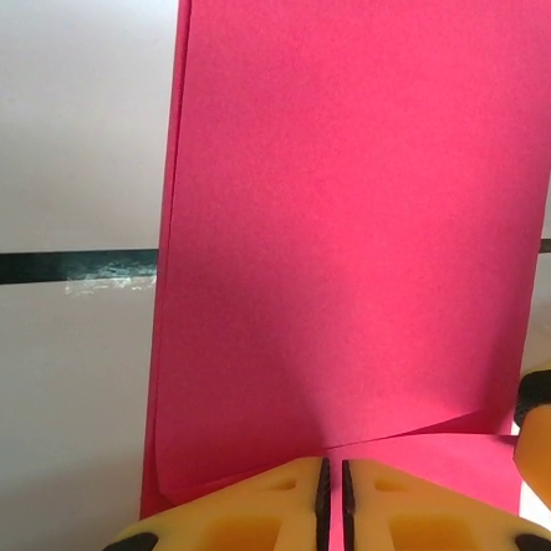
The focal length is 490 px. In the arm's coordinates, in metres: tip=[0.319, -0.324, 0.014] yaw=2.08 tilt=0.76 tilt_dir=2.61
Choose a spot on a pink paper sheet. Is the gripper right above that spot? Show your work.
Pink paper sheet: at (361, 146)
Where the gripper would land: (321, 471)
Offset right in the picture ≈ 0.008 m
Offset up in the picture ≈ 0.063 m
Picture right, in the arm's axes = (cos(yaw), sin(yaw)) = (cos(2.08), sin(2.08)) = (-0.487, 0.873)
Picture up, in the arm's axes = (-sin(yaw), cos(yaw)) = (-0.873, -0.487)
Move = offset right × picture right + offset up × picture up = 0.008 × (-0.487, 0.873) + 0.063 × (-0.873, -0.487) = (-0.059, -0.024) m
Goal = tip + move = (0.319, -0.324) + (-0.059, -0.024) = (0.260, -0.348) m
Length of the move = √((-0.059)² + (-0.024)²) = 0.064 m
Lined up (within 0.02 m)? 0.064 ≥ 0.02, so no
